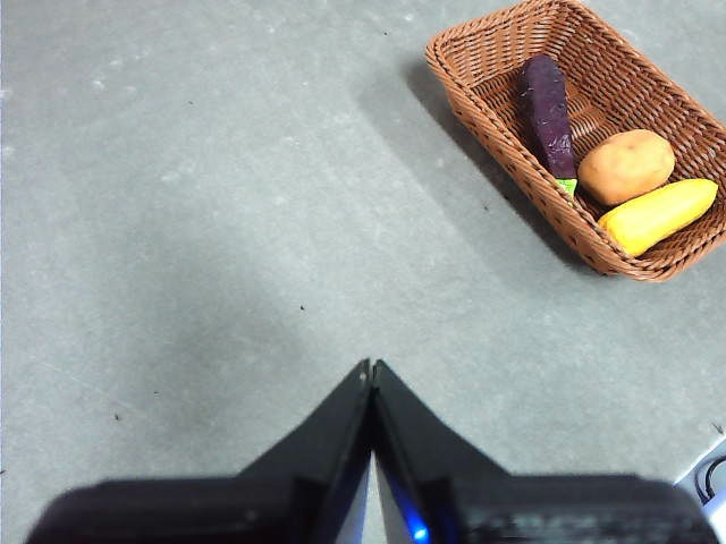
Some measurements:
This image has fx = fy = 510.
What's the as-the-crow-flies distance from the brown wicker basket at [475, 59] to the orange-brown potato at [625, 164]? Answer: The actual distance between the brown wicker basket at [475, 59] and the orange-brown potato at [625, 164] is close to 18.0 centimeters.
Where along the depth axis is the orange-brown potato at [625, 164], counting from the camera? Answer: From where the picture was taken, the orange-brown potato at [625, 164] is about 43.8 centimeters away.
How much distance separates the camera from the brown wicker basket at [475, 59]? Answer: The picture puts the brown wicker basket at [475, 59] at a depth of 51.2 centimeters.
